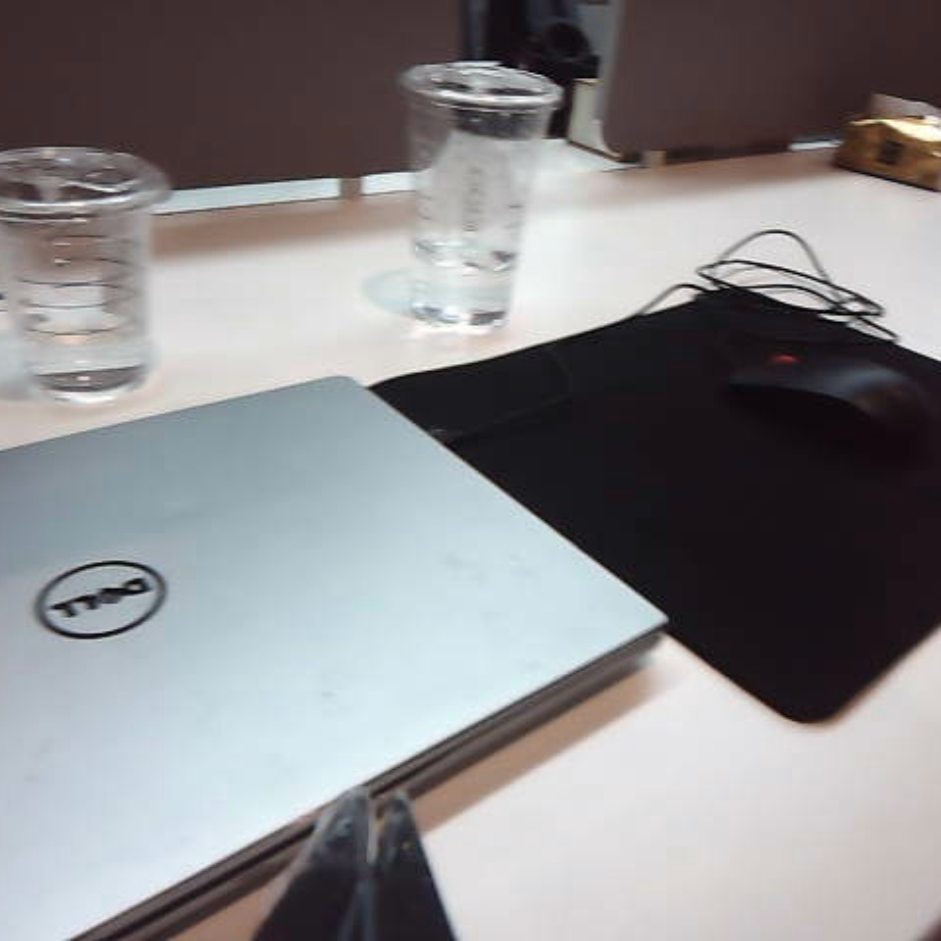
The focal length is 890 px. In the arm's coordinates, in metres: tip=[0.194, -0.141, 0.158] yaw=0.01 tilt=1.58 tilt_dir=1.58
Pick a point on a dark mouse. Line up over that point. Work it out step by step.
Dark mouse: pixel (859, 400)
Where the gripper would land: below the image
Error right in the image ≈ 0.220 m
Error up in the image ≈ 0.372 m
Image right, in the arm's axes = (cos(yaw), sin(yaw)) = (cos(0.01), sin(0.01)) = (1.000, 0.010)
Image up, in the arm's axes = (-sin(yaw), cos(yaw)) = (-0.010, 1.000)
Move = error right × image right + error up × image up = 0.220 × (1.000, 0.010) + 0.372 × (-0.010, 1.000) = (0.216, 0.374) m
Target = tip + move = (0.194, -0.141) + (0.216, 0.374) = (0.410, 0.233) m
Length of the move = √(0.216² + 0.374²) = 0.432 m
Lined up to begin with (within 0.02 m)? 0.432 ≥ 0.02, so no
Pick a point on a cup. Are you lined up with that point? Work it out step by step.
Cup: pixel (61, 214)
Where the gripper would land: below the image
Error right in the image ≈ -0.176 m
Error up in the image ≈ 0.344 m
Image right, in the arm's axes = (cos(yaw), sin(yaw)) = (cos(0.01), sin(0.01)) = (1.000, 0.010)
Image up, in the arm's axes = (-sin(yaw), cos(yaw)) = (-0.010, 1.000)
Move = error right × image right + error up × image up = -0.176 × (1.000, 0.010) + 0.344 × (-0.010, 1.000) = (-0.179, 0.342) m
Target = tip + move = (0.194, -0.141) + (-0.179, 0.342) = (0.015, 0.201) m
Length of the move = √((-0.179)² + 0.342²) = 0.386 m
Lined up (within 0.02 m)? 0.386 ≥ 0.02, so no
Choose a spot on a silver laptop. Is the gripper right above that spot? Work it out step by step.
Silver laptop: pixel (148, 636)
Where the gripper would land: below the image
Error right in the image ≈ -0.090 m
Error up in the image ≈ 0.163 m
Image right, in the arm's axes = (cos(yaw), sin(yaw)) = (cos(0.01), sin(0.01)) = (1.000, 0.010)
Image up, in the arm's axes = (-sin(yaw), cos(yaw)) = (-0.010, 1.000)
Move = error right × image right + error up × image up = -0.090 × (1.000, 0.010) + 0.163 × (-0.010, 1.000) = (-0.092, 0.162) m
Target = tip + move = (0.194, -0.141) + (-0.092, 0.162) = (0.102, 0.021) m
Length of the move = √((-0.092)² + 0.162²) = 0.186 m
Lined up (within 0.02 m)? 0.186 ≥ 0.02, so no
